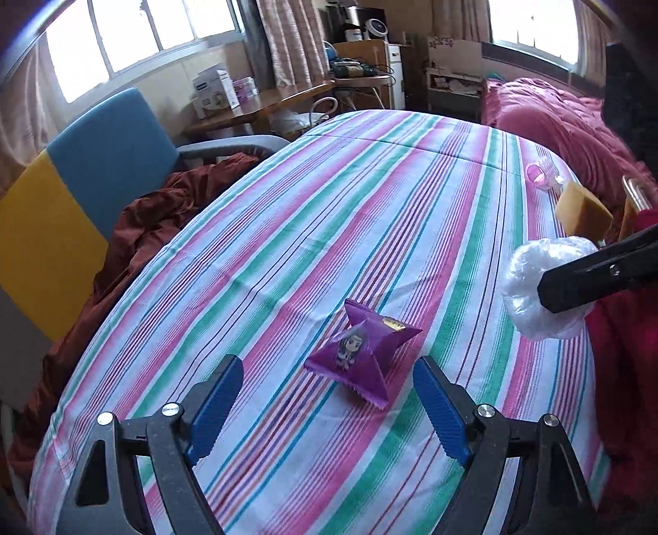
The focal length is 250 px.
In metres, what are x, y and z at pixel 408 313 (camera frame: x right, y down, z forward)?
(0.062, 0.020, 0.182)

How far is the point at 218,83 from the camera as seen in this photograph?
758 mm

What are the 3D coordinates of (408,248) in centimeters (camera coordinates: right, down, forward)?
(7.5, -3.5, 22.0)

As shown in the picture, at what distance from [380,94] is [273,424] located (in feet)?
7.061

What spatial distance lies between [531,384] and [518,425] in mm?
103

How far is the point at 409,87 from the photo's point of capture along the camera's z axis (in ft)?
5.771

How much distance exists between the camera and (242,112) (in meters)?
0.732

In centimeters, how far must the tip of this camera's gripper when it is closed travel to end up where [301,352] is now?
5.3

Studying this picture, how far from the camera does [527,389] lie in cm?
12.2

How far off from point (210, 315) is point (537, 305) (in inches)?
9.57

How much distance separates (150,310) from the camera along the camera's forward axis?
0.768 ft

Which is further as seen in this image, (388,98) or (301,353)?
(388,98)

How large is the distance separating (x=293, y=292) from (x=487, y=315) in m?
0.160

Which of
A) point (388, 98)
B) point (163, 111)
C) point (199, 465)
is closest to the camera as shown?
point (199, 465)

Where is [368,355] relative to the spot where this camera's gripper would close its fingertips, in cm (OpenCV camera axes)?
(2.4, 0.5, 0.8)

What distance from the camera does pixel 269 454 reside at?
136 mm

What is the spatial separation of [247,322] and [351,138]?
371 mm

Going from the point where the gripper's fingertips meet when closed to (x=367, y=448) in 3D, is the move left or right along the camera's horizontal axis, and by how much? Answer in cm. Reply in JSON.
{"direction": "right", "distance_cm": 2.5}

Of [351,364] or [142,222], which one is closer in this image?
[351,364]

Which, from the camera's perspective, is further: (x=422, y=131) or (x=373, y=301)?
(x=422, y=131)

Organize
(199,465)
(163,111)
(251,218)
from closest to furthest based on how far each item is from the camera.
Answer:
(199,465) < (251,218) < (163,111)

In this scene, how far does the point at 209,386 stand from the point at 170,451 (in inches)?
1.35

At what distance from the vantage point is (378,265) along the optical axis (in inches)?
8.43

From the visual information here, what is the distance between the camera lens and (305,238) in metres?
0.252

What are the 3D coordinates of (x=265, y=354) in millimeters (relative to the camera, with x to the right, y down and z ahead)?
(-46, 52, 182)

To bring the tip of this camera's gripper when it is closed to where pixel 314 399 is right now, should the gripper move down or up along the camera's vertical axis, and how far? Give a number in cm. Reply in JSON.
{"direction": "down", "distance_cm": 4.0}

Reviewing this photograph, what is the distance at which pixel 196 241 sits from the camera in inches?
11.39
